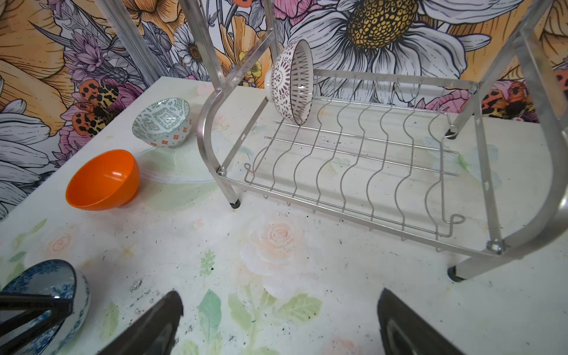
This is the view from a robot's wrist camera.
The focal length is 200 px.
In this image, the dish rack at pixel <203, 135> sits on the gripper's left.
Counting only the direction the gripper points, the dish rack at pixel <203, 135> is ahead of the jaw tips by 172 mm.
